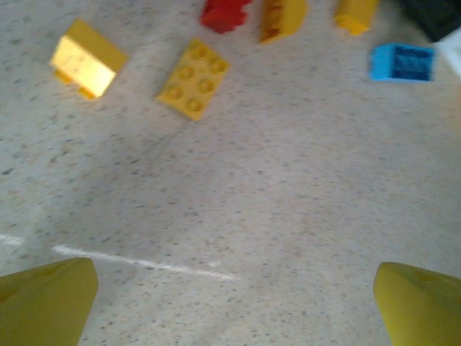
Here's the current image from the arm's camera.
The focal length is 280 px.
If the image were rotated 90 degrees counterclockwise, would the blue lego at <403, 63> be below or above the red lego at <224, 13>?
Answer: Above.
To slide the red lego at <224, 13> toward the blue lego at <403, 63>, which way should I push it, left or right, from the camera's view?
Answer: Right.
